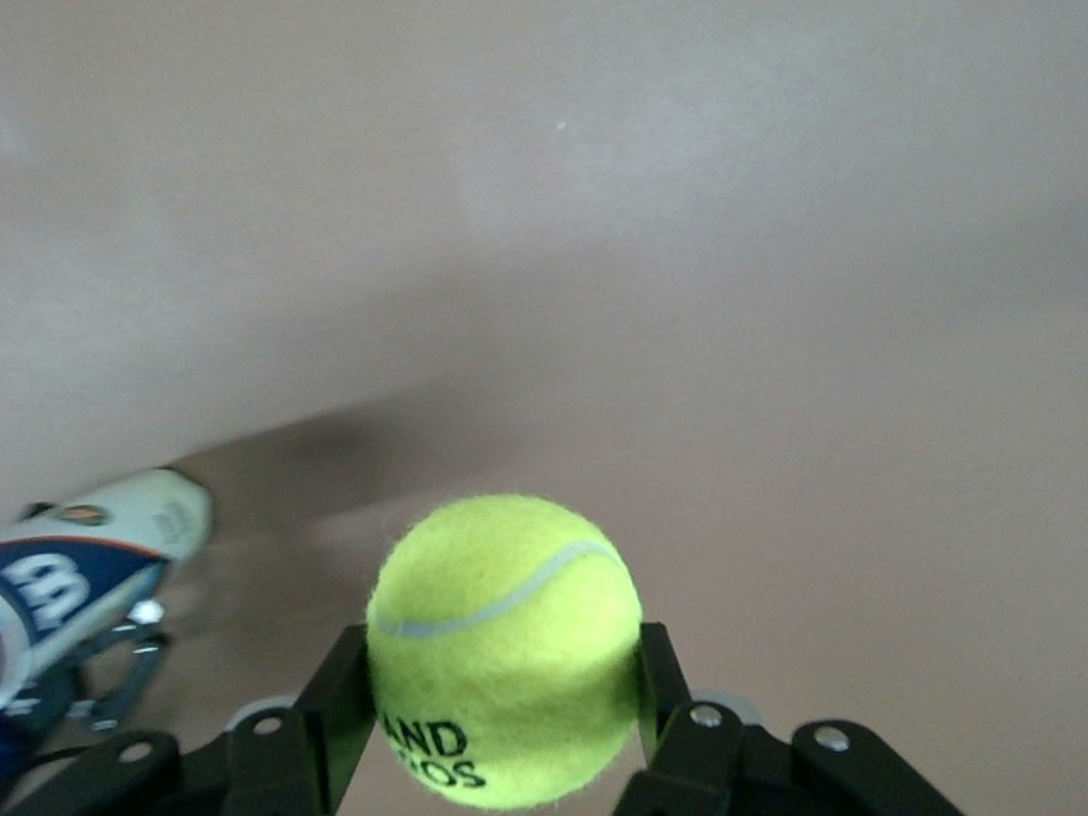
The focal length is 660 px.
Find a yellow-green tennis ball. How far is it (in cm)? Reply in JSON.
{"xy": [504, 612], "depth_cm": 13.2}
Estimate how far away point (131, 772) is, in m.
0.10
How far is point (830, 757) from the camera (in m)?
0.10
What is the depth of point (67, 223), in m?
0.45
